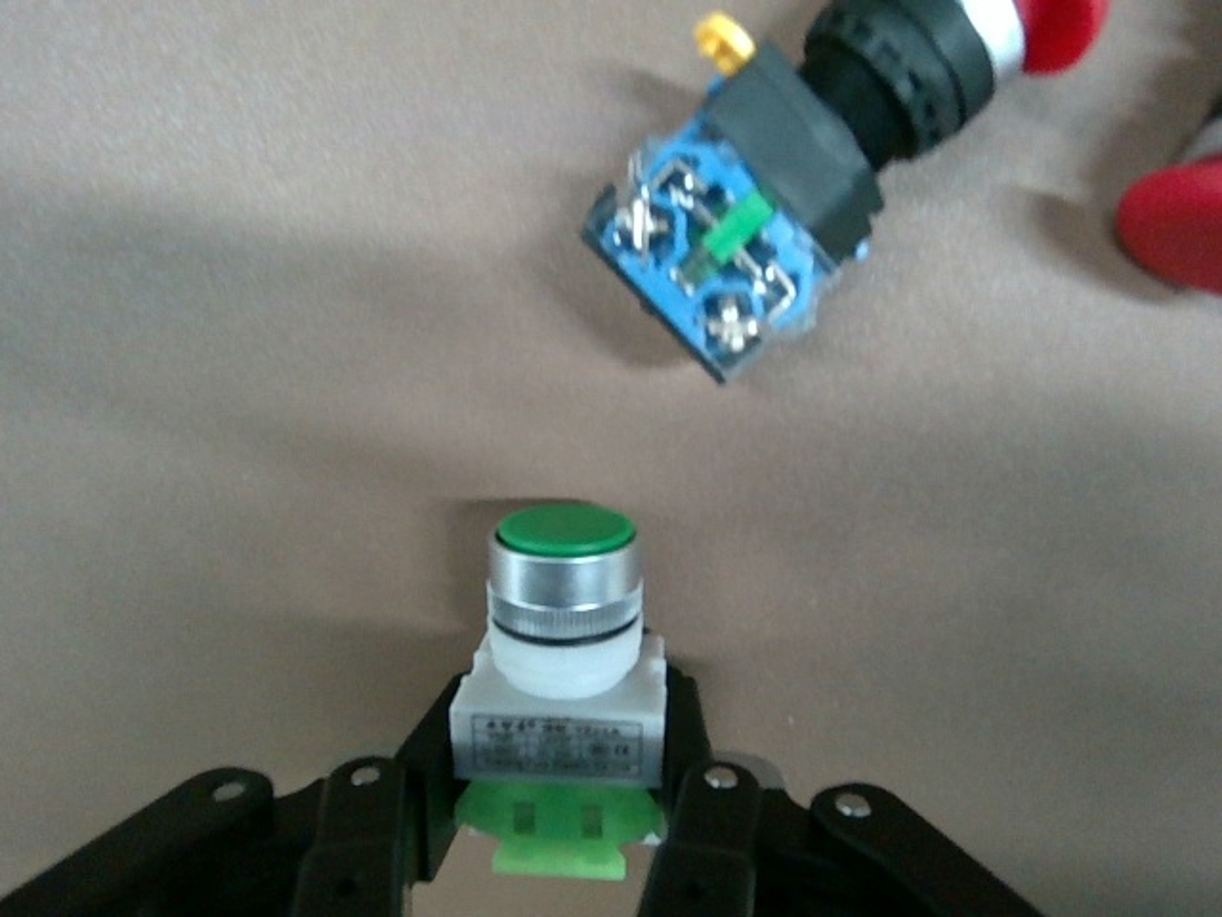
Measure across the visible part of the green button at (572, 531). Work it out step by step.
True size ≈ 2.4 cm
Edges: (497, 531), (634, 531)
Size in the image = 634 - 497 = 137 px
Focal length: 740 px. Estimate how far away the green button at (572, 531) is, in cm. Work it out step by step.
Distance = focal length × true size / size in the image = 740 × 2.4 / 137 = 13.0 cm
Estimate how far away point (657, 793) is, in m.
0.13
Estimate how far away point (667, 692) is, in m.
0.15
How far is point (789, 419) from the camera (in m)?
0.14
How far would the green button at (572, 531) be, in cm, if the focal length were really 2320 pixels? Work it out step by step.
Distance = focal length × true size / size in the image = 2320 × 2.4 / 137 = 40.6 cm
